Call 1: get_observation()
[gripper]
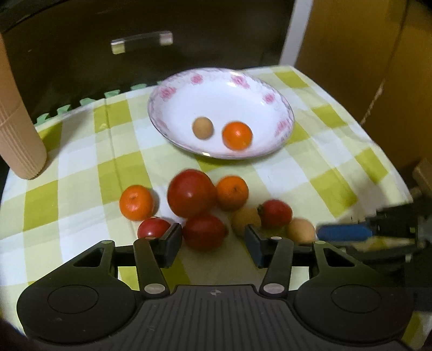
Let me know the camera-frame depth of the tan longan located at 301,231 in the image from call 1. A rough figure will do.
167 millimetres
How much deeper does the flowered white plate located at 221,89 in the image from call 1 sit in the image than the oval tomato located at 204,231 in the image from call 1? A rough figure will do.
137 millimetres
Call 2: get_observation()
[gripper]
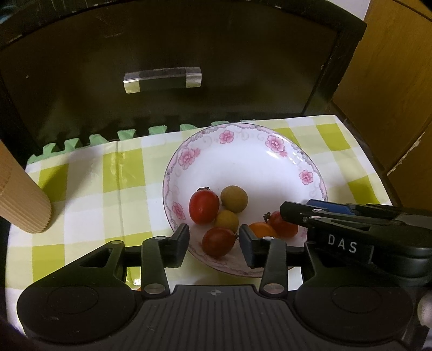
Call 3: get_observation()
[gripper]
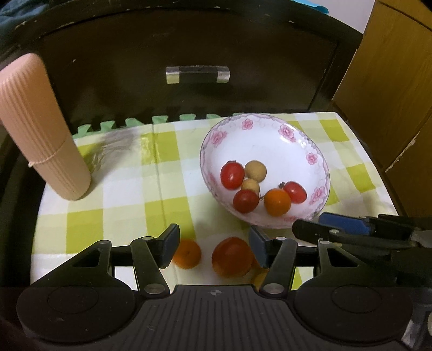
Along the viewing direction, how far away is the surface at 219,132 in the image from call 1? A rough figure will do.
241 millimetres
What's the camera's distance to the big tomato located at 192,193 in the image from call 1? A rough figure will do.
161 millimetres
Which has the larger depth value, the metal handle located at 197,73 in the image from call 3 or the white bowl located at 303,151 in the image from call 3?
the white bowl
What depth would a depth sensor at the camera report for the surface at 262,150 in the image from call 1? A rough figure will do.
204 millimetres
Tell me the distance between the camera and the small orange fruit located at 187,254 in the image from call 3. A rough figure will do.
194 millimetres
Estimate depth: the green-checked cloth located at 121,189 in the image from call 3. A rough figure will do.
244 millimetres
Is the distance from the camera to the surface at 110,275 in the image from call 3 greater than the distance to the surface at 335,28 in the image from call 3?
no
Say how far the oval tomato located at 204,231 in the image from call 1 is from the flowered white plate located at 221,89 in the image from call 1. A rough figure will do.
226 millimetres
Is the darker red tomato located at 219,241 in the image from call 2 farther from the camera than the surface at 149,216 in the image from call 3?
no
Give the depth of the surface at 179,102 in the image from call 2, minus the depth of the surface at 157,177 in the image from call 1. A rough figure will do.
47 millimetres
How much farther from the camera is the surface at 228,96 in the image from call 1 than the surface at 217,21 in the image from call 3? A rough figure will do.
84 millimetres
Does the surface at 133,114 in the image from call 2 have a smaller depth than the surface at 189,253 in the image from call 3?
no
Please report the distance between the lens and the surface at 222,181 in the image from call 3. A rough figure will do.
244 millimetres
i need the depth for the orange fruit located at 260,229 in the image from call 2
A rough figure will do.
181 millimetres
